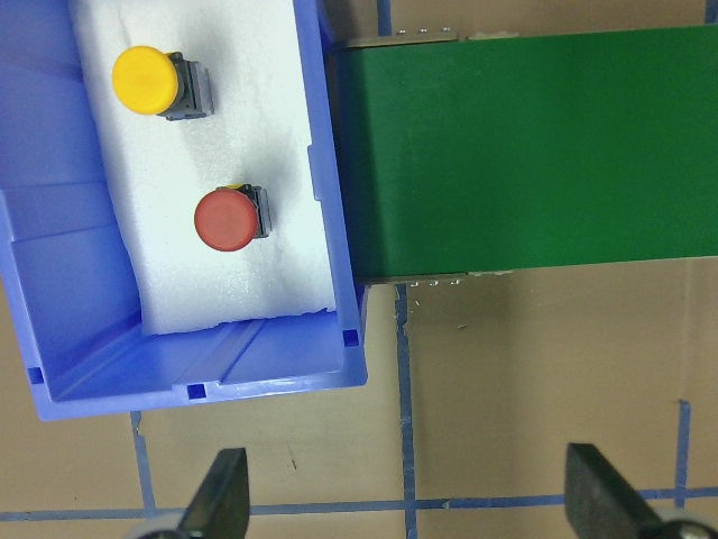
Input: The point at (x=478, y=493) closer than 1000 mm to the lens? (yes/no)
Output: yes
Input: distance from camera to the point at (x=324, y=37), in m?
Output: approx. 0.304 m
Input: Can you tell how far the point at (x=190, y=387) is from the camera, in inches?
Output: approx. 12.0 in
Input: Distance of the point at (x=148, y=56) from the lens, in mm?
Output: approx. 297 mm
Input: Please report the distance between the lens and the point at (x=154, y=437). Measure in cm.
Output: approx. 46.3 cm
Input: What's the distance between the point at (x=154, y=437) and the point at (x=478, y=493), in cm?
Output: approx. 29.3 cm
